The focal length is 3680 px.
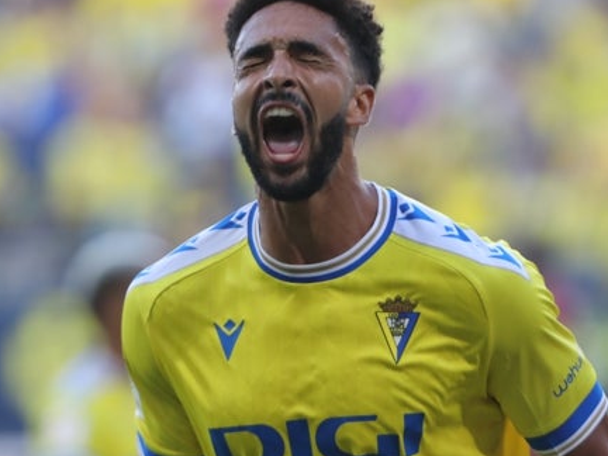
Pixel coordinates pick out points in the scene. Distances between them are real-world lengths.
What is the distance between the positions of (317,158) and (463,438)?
68 cm

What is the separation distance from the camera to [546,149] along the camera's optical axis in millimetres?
28121

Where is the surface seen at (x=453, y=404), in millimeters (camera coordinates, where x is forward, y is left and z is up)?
(7632, -310, -366)

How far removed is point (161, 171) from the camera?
28055 mm

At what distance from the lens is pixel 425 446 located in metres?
7.57

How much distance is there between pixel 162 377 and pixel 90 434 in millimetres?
5332

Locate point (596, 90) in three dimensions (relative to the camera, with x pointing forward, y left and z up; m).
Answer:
(28.97, -2.30, 1.08)

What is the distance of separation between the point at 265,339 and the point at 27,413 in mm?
16914

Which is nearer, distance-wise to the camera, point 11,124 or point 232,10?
point 232,10

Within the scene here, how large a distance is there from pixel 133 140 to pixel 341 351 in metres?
20.9

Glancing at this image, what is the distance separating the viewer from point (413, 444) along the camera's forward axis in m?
7.55

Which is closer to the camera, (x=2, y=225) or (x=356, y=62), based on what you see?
(x=356, y=62)

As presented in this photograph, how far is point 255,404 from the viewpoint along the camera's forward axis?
7.70 m

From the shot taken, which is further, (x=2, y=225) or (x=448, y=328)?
(x=2, y=225)

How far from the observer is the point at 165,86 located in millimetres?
29288

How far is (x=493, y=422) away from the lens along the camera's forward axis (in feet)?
25.6

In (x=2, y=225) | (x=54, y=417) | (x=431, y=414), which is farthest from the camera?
(x=2, y=225)

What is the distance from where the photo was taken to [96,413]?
13.4m

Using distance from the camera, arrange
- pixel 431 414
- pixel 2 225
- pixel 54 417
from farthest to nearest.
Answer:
pixel 2 225 → pixel 54 417 → pixel 431 414

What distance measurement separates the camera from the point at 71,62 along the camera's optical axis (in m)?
29.7

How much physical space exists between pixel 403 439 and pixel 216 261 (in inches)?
27.8

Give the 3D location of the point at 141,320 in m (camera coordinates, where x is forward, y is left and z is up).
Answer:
(8.03, 0.35, -0.20)

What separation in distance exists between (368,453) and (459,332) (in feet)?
1.04
